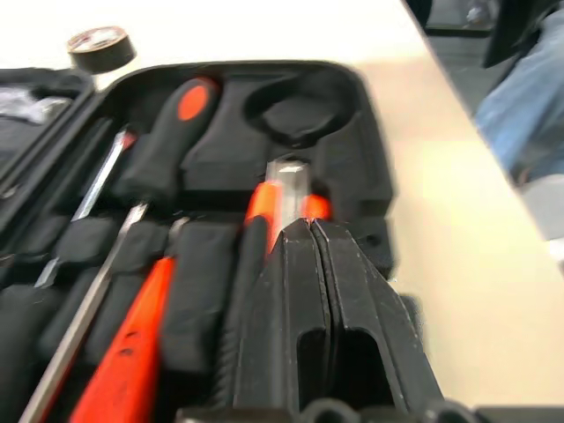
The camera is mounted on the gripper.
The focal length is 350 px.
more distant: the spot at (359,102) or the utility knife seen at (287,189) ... the spot at (359,102)
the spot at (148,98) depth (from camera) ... 196 mm
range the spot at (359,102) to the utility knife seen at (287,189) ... 64 mm
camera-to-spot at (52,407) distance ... 94 mm
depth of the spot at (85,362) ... 102 mm
